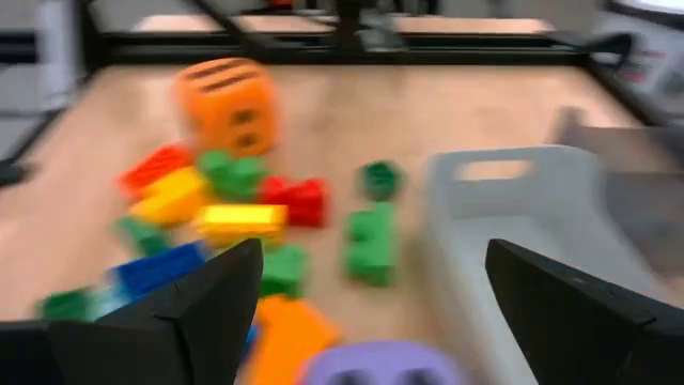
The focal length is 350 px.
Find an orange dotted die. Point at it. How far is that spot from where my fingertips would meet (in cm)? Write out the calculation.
Where the fingertips would meet: at (377, 253), depth ≈ 10.9 cm
Orange dotted die: at (224, 86), depth ≈ 32.8 cm
Ahead = object depth - fingertip depth = 32.8 - 10.9 = 21.9 cm
Right of the fingertips ≈ -12.5 cm
Down from the fingertips ≈ -12.2 cm
Total distance = √(ahead² + right² + down²) = √(21.9² + (-12.5)² + (-12.2)²) = 28.0 cm
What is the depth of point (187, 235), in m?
0.304
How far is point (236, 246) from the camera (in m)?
0.098
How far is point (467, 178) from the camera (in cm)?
36.3
